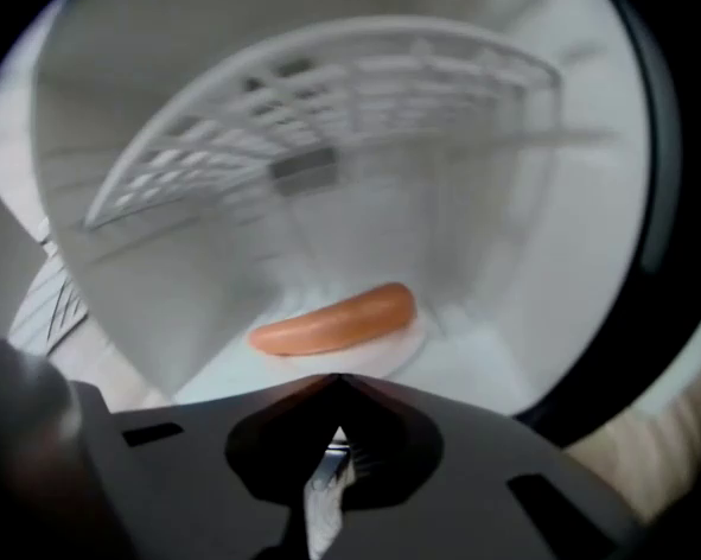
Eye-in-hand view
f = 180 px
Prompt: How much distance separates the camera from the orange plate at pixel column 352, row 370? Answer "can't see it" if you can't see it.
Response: can't see it

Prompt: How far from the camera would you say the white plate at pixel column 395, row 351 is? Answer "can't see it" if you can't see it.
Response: roughly 15.7 centimetres

